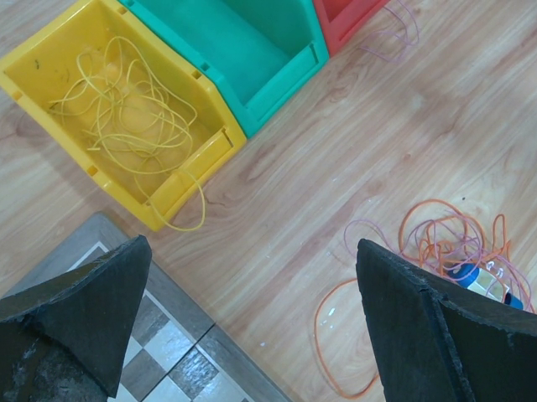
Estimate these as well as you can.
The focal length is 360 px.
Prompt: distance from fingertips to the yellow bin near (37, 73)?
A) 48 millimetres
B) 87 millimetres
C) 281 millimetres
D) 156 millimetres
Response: C

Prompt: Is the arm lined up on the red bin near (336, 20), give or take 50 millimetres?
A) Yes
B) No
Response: B

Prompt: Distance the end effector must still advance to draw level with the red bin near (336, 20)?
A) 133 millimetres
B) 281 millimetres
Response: B

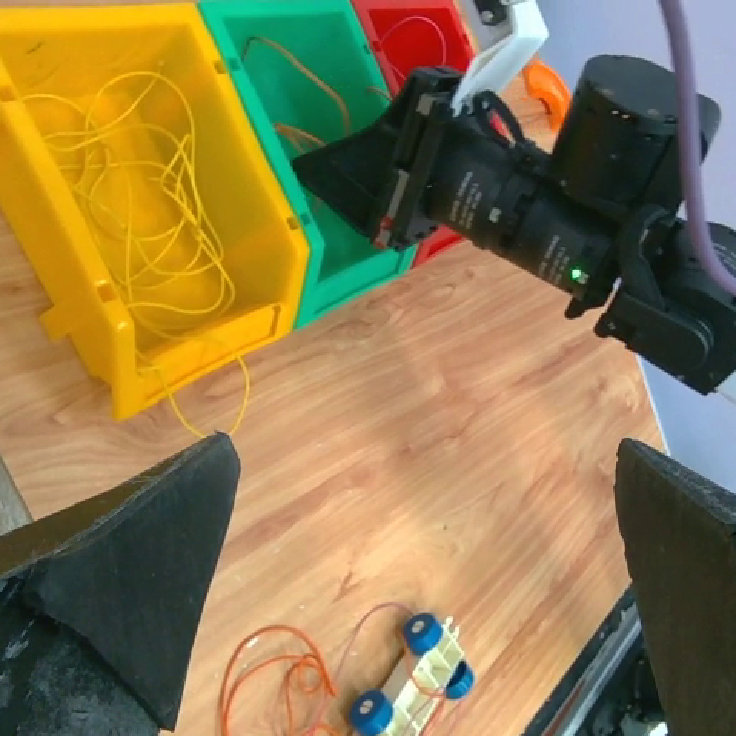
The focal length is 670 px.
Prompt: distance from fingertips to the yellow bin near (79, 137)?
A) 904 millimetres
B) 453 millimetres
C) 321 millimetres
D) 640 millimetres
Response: C

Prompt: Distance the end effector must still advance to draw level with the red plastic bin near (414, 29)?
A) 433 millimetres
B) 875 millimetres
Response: A

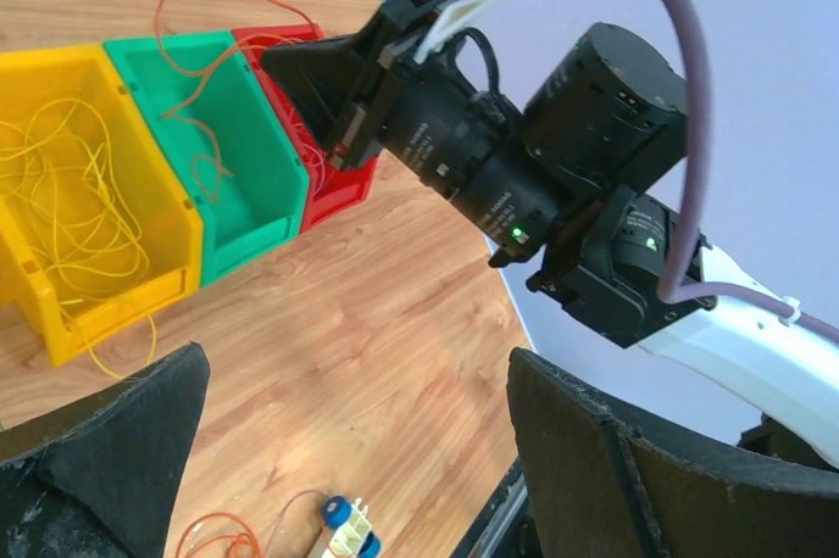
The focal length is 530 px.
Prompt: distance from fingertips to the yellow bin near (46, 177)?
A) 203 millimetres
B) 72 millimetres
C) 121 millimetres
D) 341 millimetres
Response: D

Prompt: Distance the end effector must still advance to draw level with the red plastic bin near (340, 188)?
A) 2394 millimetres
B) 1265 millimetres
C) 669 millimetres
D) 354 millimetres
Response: D

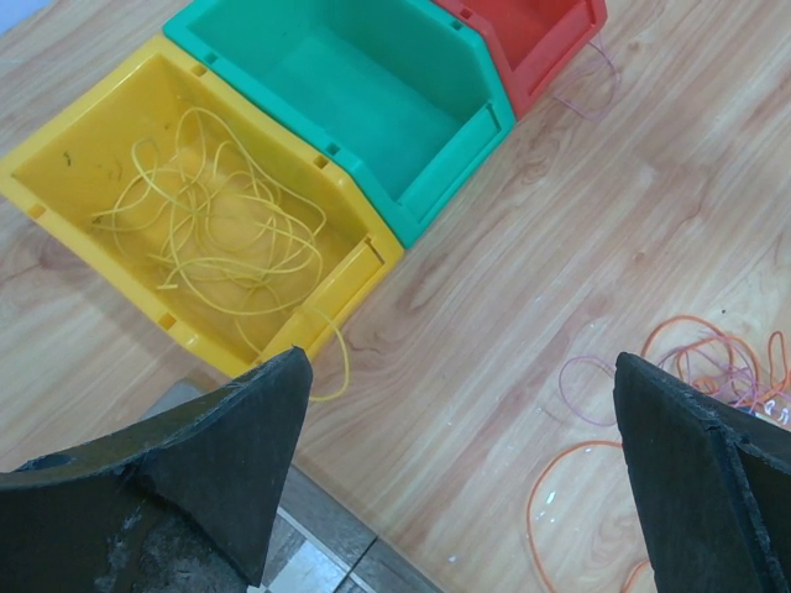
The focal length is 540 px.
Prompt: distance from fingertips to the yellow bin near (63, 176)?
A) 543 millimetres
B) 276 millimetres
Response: B

